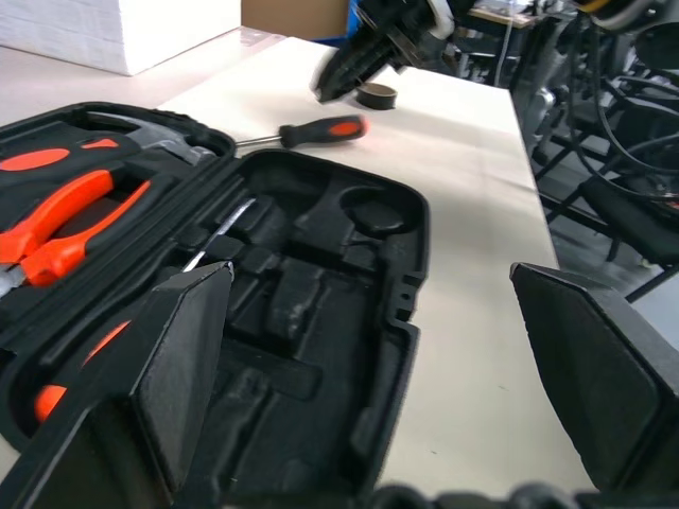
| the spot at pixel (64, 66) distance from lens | 0.450 m |
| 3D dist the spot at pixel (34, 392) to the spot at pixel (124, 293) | 0.051 m |
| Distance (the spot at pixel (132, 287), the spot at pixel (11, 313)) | 0.045 m |
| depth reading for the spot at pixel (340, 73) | 0.345 m |
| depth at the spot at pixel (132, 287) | 0.189 m |
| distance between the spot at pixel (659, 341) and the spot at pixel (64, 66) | 0.566 m |
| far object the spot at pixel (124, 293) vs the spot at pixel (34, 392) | the spot at pixel (124, 293) |
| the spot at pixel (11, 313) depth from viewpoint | 0.160 m |
